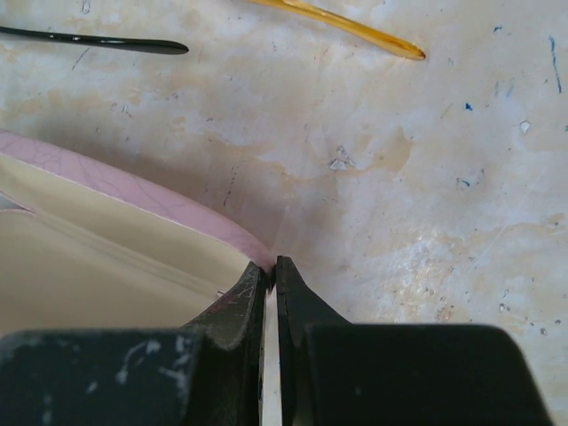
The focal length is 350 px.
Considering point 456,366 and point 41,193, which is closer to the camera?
point 456,366

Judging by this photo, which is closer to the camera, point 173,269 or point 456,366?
point 456,366

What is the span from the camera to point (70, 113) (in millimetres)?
185

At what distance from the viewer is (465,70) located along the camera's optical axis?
15.5cm

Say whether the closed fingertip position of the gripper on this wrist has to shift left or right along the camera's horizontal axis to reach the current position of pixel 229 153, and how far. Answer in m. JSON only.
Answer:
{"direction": "left", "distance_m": 0.024}

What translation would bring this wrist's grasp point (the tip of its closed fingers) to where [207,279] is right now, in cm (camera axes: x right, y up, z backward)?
(-3.4, -1.1, -2.1)

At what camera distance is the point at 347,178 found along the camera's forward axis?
16.7cm

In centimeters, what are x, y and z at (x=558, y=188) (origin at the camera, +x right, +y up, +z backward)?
(12.3, 1.2, -15.4)

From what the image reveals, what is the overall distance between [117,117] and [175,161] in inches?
1.56

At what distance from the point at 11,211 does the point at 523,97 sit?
25.4 cm

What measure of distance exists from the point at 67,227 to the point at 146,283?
0.161ft

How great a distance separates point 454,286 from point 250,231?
0.101 meters

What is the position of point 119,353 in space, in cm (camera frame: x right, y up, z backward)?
(-1.5, -1.3, -3.2)

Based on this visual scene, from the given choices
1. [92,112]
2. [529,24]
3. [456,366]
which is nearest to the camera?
[456,366]

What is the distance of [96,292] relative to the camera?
0.178 metres

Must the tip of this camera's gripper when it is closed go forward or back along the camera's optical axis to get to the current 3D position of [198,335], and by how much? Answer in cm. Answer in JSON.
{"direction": "back", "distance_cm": 11.6}

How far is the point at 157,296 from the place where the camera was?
0.576 ft

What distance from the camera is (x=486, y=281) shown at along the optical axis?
16.1cm

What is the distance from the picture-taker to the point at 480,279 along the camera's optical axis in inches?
6.35

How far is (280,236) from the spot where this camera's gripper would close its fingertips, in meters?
0.027

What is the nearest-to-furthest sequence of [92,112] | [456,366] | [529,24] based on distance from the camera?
[456,366] → [529,24] → [92,112]

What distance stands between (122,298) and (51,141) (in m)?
0.094

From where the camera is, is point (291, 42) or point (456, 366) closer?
point (456, 366)

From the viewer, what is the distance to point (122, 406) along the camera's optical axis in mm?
29

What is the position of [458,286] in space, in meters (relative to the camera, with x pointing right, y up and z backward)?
(0.082, -0.033, -0.163)

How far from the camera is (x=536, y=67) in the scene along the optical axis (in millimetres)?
151

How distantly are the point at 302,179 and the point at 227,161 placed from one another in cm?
3.9
